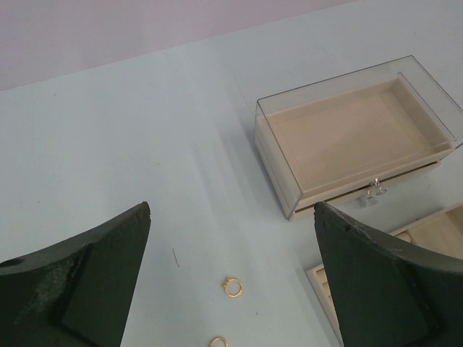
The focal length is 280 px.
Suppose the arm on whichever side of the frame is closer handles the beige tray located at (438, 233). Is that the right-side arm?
yes

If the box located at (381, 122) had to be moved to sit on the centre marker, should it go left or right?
left

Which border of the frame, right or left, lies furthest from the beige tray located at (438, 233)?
left

